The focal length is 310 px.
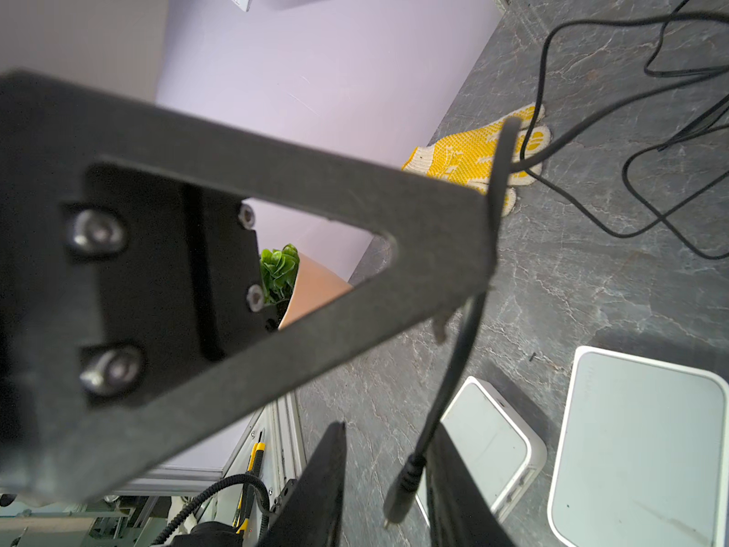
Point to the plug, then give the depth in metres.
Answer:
[401, 492], 0.091 metres

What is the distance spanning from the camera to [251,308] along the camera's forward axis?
84mm

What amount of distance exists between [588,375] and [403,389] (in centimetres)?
19.4

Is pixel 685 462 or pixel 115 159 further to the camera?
pixel 685 462

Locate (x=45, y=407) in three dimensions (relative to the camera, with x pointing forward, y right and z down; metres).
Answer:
(0.052, -0.049, 0.019)

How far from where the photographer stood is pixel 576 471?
0.17 meters

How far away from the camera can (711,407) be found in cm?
13.8

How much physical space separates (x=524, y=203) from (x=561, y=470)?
210 mm

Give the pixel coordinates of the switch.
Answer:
(487, 455)

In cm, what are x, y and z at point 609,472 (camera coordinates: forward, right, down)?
(16.2, 13.4, 10.1)

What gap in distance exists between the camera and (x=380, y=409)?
0.36 m

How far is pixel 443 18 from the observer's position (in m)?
0.46

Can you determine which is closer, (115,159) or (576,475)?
(115,159)

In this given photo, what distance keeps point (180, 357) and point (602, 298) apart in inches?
9.95

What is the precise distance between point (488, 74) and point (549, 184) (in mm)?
236

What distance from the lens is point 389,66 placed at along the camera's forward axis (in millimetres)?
465

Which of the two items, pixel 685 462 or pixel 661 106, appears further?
pixel 661 106

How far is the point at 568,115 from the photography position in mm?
282

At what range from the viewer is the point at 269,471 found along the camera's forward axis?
20.49 inches
